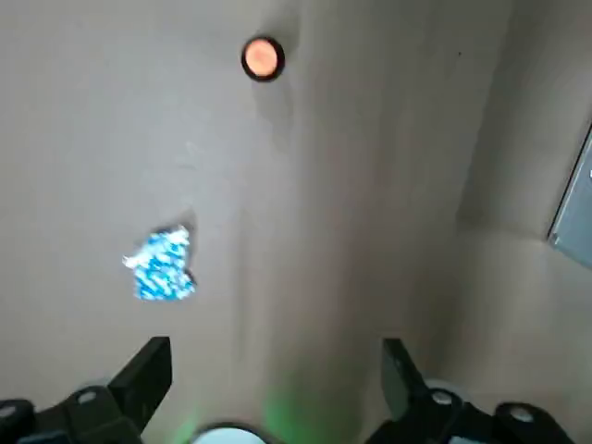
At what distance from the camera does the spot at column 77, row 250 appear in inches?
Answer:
19.9
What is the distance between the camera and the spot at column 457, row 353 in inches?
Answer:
24.4
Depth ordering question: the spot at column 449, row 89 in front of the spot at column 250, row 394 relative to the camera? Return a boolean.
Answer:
true
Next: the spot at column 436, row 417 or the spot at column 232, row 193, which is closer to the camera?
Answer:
spot at column 436, row 417
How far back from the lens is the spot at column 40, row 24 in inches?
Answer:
15.6
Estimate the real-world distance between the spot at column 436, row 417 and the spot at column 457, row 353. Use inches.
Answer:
24.1
